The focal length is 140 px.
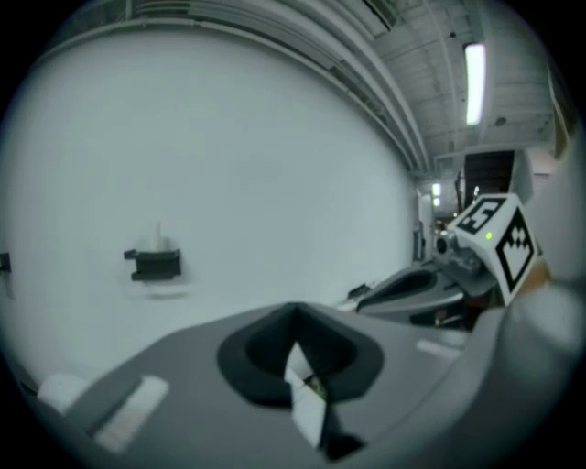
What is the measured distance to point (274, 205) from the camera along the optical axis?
62.0cm

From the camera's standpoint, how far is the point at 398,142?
1.46 metres

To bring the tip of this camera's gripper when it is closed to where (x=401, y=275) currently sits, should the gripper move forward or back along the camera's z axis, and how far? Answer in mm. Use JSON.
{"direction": "forward", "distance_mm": 29}

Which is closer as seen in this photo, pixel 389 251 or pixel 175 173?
pixel 175 173

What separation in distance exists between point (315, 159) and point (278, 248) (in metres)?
0.56

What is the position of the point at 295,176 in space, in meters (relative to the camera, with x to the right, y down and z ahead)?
(0.006, -0.306, 0.680)

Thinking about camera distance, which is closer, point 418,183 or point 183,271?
point 183,271

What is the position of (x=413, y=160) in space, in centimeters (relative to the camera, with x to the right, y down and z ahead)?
(238.8, -150.2, 205.2)

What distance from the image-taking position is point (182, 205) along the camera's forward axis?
16.10 inches

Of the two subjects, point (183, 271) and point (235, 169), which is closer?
point (183, 271)

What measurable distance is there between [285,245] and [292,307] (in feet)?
1.83

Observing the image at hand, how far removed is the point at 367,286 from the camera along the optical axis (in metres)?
1.01

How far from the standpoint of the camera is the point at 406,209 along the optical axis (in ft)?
6.86

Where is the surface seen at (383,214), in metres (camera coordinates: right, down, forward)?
(0.975, -0.228, 1.354)

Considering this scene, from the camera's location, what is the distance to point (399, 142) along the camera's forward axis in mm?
1546

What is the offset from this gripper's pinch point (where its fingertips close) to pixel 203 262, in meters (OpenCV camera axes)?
(-0.346, 0.048, 0.348)

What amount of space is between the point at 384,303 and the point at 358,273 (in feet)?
3.52

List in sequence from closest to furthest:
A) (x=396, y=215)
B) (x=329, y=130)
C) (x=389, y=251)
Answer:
1. (x=329, y=130)
2. (x=389, y=251)
3. (x=396, y=215)

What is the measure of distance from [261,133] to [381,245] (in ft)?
4.78

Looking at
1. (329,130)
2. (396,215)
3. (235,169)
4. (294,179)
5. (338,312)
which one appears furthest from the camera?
(396,215)

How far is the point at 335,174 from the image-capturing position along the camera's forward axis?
2.837 ft

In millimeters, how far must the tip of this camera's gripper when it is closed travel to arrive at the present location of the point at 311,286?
702

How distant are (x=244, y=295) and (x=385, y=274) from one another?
5.272 feet

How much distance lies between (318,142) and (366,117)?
1.19 metres

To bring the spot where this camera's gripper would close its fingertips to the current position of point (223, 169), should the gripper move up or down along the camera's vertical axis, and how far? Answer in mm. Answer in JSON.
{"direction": "up", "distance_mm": 319}

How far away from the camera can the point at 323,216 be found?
0.81m

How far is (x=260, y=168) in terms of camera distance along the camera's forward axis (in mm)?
573
